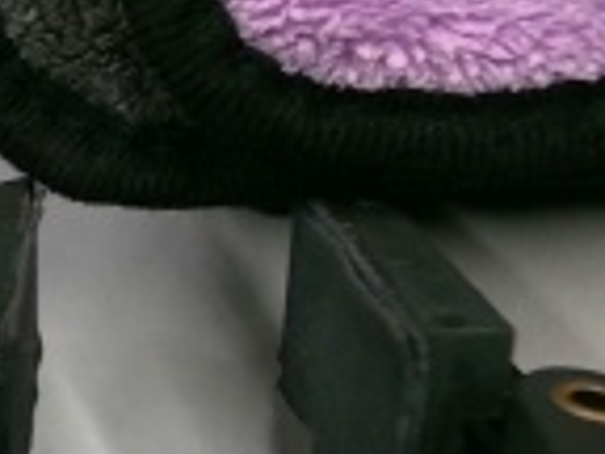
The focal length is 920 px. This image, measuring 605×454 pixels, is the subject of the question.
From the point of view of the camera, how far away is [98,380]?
0.396ft

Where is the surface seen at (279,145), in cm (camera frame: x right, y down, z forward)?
(-0.2, -0.7, 8.3)

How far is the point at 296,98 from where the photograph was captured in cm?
8.3

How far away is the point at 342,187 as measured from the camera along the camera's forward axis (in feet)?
0.30

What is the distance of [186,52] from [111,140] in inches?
0.48

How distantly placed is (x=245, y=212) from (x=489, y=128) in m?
0.05

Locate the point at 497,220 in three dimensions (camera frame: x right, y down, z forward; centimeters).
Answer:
(2.2, -0.1, 11.8)

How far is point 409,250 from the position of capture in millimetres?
85

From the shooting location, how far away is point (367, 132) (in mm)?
85

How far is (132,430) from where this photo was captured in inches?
4.61

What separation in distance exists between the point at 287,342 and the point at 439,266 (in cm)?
3.0

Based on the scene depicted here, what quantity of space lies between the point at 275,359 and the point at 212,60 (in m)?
0.05

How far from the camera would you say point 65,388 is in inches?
4.72

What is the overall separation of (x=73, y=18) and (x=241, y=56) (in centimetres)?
1.7

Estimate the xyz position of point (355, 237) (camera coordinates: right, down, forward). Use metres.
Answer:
(0.004, 0.001, 0.087)

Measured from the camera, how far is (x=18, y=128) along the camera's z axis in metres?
0.08

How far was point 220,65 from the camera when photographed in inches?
3.18

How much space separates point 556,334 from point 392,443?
5.6 centimetres
